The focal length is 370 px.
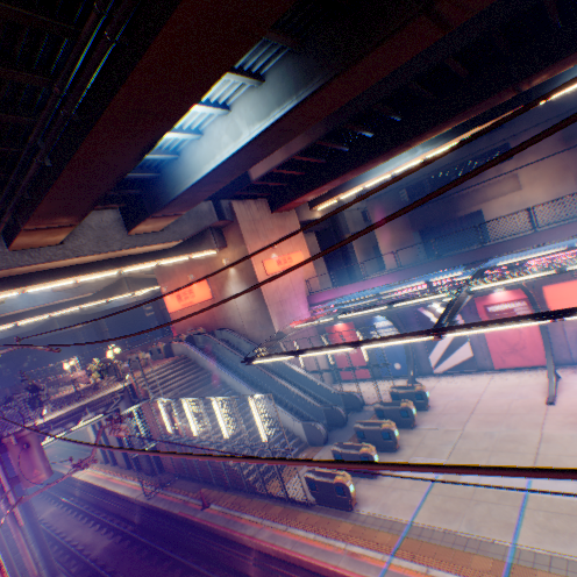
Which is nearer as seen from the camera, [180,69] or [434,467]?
[434,467]

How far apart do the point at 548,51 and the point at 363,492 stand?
19901mm

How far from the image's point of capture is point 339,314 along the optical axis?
14.4 m

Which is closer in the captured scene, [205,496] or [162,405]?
[205,496]

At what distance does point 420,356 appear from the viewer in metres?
23.9

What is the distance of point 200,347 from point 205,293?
4394 millimetres

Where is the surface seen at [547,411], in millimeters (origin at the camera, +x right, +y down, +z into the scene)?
(11059, 5289, 15703)

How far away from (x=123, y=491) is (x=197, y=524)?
26.5ft

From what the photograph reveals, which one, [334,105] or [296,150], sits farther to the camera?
[296,150]

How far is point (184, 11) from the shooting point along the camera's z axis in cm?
677

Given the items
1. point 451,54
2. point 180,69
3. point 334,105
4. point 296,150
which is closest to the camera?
point 180,69

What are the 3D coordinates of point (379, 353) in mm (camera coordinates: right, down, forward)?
(6310, 4542, 25584)

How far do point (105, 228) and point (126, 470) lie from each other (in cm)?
1673

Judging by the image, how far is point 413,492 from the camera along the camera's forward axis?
43.5 feet

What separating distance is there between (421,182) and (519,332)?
27.0 m

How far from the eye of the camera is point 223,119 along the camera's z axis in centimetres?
1386

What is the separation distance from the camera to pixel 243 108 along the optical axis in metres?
13.2

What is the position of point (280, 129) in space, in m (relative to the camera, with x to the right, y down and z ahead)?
(-0.27, -5.48, 13.30)

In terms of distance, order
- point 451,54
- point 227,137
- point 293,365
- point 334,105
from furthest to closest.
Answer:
point 293,365, point 451,54, point 227,137, point 334,105

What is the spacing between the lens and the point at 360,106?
18573 millimetres

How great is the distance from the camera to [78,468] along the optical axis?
11.5 meters

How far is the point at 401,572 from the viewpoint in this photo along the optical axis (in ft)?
33.2

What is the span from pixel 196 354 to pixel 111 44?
19512 millimetres
